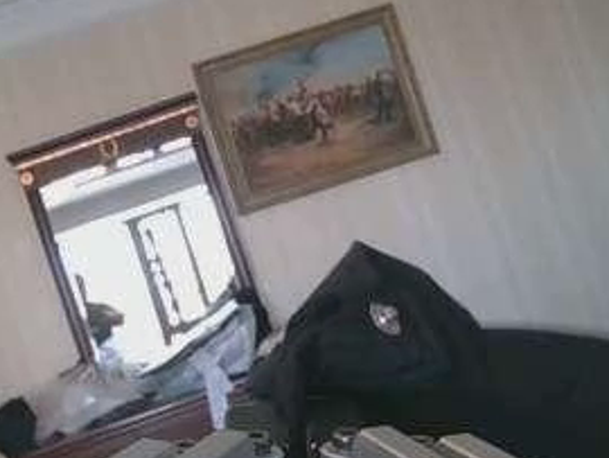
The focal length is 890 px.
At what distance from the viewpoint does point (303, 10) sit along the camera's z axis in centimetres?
350.4

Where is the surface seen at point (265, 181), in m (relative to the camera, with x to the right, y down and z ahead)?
(-0.157, -0.185, 3.449)

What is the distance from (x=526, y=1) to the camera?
141.08 inches

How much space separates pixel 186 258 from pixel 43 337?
2.055ft

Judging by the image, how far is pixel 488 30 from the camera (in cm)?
356.6

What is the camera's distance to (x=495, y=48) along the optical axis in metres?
3.566

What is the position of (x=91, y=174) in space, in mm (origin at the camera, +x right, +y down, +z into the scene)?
(-817, -208, 3354)

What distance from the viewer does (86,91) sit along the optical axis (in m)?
3.416

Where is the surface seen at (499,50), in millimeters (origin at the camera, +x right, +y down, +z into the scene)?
(765, -706, 3567)

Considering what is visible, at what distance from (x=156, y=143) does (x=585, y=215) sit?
1697 mm

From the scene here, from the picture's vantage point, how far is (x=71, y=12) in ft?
11.233

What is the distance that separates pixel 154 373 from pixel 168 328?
0.393 metres

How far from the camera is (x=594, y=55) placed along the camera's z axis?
141.69 inches

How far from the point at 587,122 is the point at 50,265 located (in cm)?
216.7

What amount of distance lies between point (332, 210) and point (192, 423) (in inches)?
40.46

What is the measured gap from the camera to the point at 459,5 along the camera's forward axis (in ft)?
11.677

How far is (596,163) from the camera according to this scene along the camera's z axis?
3585mm

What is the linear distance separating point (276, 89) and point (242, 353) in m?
1.073
